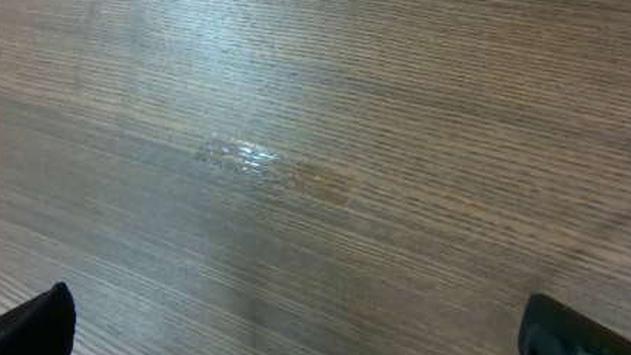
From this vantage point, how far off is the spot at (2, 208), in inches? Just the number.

12.2

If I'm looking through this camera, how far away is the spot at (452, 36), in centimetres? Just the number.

21.3

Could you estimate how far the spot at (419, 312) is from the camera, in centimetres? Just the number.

22.4

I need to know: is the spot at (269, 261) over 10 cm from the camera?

Yes.

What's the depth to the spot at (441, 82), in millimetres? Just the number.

216

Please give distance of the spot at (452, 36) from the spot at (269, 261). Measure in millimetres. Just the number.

144

